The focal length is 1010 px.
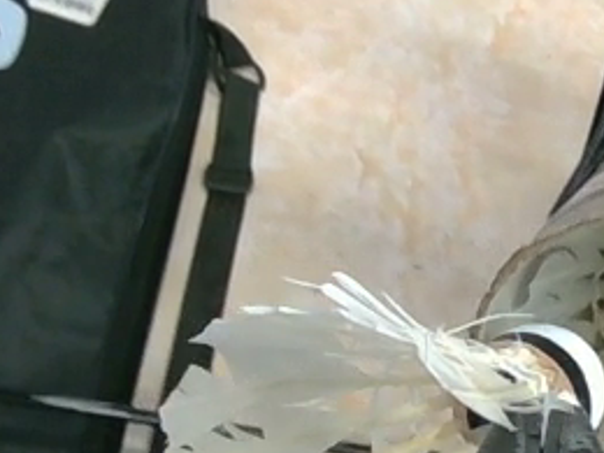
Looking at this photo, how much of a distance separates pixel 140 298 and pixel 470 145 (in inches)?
8.34

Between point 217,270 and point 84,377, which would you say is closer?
point 84,377

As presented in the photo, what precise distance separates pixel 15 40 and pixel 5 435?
0.684 feet

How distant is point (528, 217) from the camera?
570 millimetres

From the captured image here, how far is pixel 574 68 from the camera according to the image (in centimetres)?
64.2

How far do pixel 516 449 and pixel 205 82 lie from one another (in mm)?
472

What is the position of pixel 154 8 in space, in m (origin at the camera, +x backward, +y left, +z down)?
(-0.574, 0.074, -0.115)

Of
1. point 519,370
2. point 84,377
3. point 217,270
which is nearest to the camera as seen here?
point 519,370

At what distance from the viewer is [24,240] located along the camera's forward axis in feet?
1.634

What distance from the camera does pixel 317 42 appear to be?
614 millimetres

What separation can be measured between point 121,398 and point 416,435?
0.332 meters

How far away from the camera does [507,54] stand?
639 mm

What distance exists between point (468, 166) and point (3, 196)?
24.2 cm

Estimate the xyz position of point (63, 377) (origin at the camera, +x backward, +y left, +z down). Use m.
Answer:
(-0.470, 0.101, 0.067)

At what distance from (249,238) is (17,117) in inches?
4.81

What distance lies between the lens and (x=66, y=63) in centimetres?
55.3

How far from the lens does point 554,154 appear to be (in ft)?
1.963

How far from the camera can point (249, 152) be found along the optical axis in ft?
1.840

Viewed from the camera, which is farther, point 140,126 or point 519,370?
point 140,126

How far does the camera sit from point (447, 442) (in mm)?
154

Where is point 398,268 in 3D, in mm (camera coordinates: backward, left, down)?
(-537, -52, 22)

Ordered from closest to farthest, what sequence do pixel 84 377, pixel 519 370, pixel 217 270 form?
pixel 519 370
pixel 84 377
pixel 217 270
